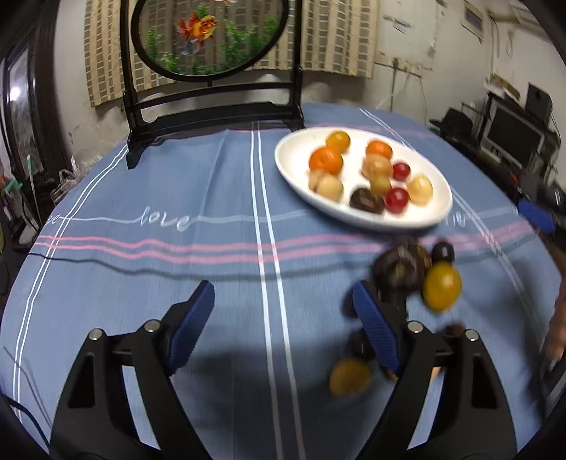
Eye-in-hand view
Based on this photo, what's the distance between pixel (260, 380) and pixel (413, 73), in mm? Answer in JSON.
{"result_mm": 1431}
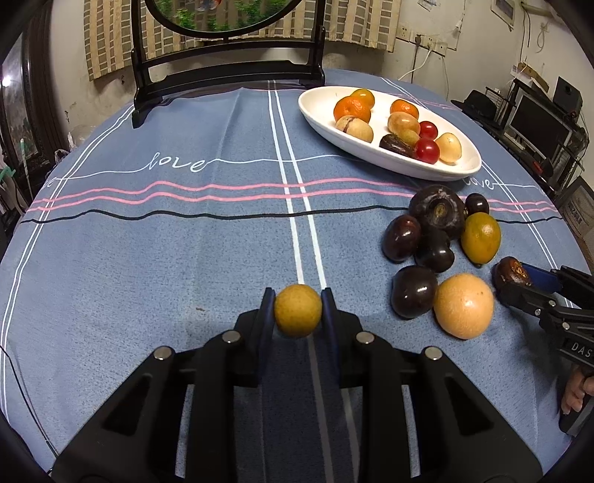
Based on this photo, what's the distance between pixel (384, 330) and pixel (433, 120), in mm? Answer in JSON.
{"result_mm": 353}
